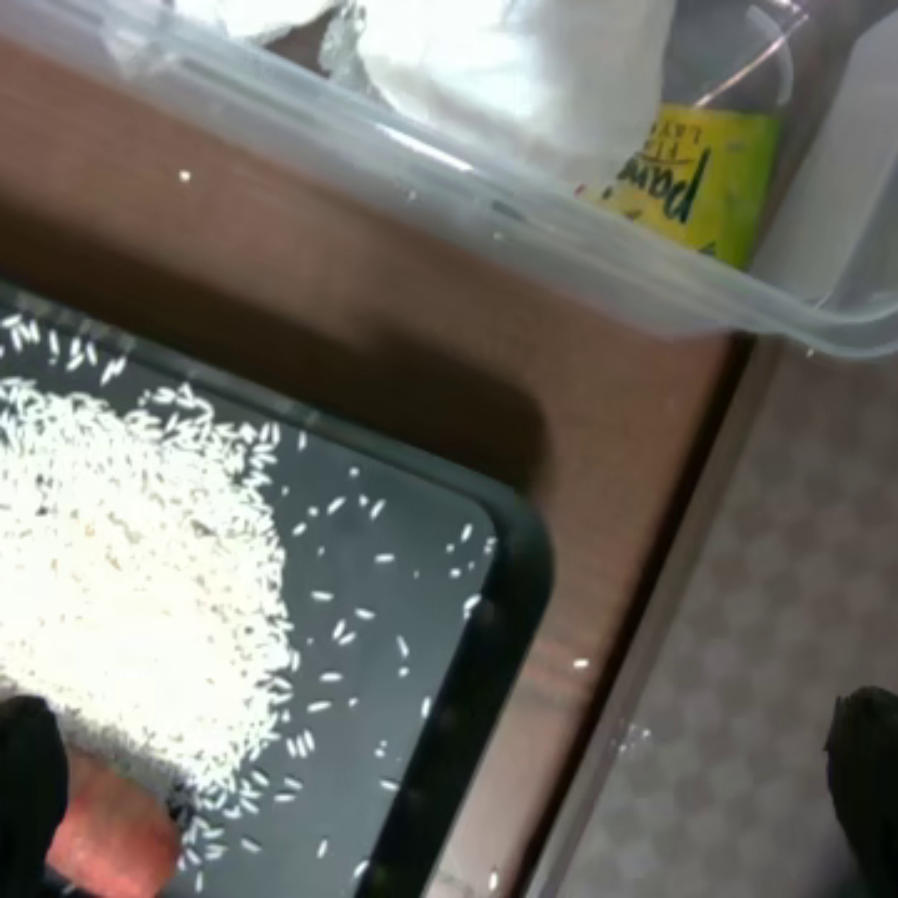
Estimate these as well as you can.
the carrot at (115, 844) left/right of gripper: left
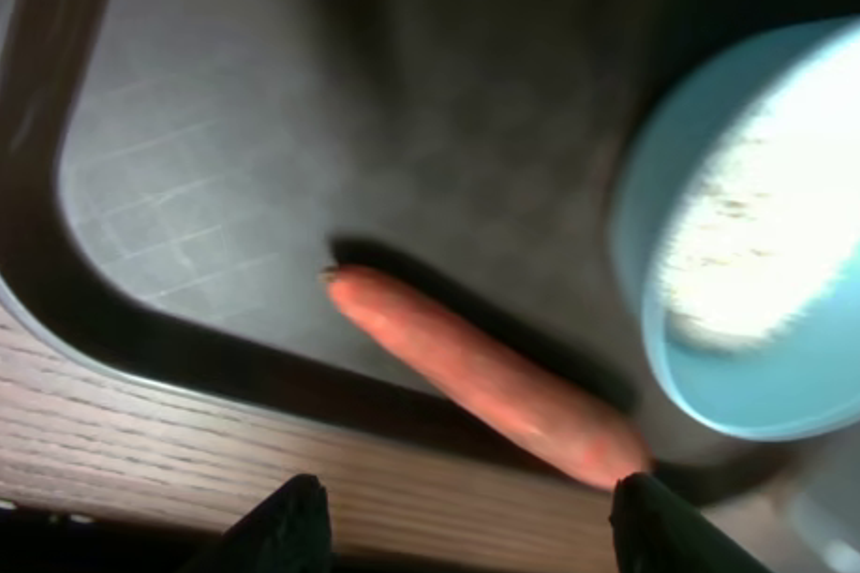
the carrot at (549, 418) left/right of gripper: right
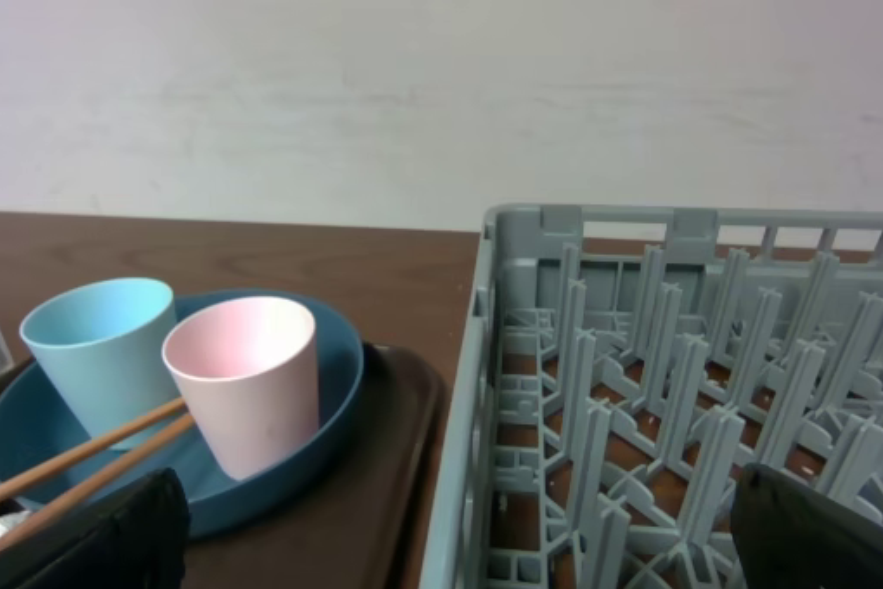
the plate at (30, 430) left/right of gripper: left
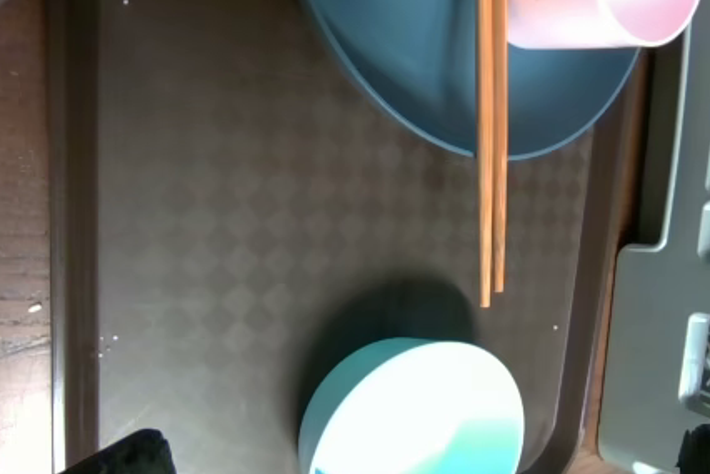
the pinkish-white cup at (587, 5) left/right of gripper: right
